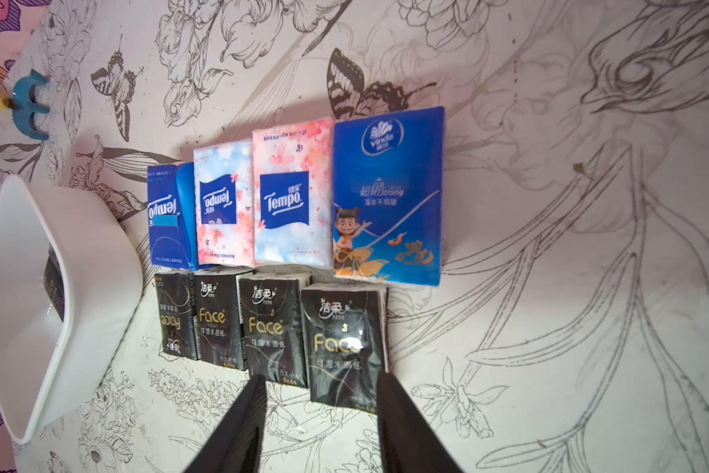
**Question:** The distance from the gripper fingertips to the black Face packet at <345, 310> is what? Give it in m.
**Answer:** Roughly 0.054 m

